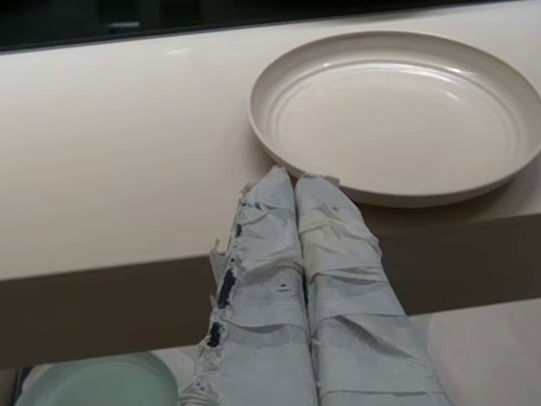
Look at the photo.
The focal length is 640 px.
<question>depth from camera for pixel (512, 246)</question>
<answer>about 0.411m</answer>
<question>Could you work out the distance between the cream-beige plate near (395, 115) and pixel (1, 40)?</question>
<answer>about 0.361m</answer>
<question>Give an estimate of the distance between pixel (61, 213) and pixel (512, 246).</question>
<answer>about 0.288m</answer>
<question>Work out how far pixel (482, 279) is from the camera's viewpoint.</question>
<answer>about 0.430m</answer>
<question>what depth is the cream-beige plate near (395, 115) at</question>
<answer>about 0.472m</answer>
